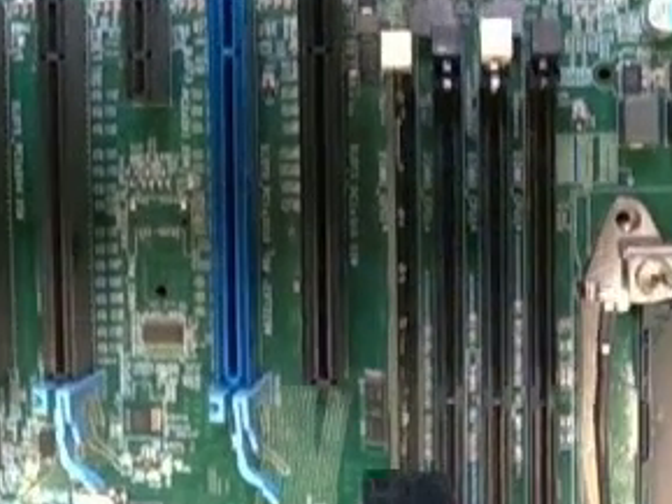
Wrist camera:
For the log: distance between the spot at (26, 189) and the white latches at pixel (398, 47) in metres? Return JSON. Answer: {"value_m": 0.098}
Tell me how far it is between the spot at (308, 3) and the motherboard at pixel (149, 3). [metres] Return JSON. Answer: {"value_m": 0.037}
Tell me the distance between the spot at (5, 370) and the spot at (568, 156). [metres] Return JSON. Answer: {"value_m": 0.142}
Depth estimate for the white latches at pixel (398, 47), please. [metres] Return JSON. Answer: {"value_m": 0.187}
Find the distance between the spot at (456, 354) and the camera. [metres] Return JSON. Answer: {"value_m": 0.212}
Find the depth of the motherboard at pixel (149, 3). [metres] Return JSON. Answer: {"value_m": 0.204}
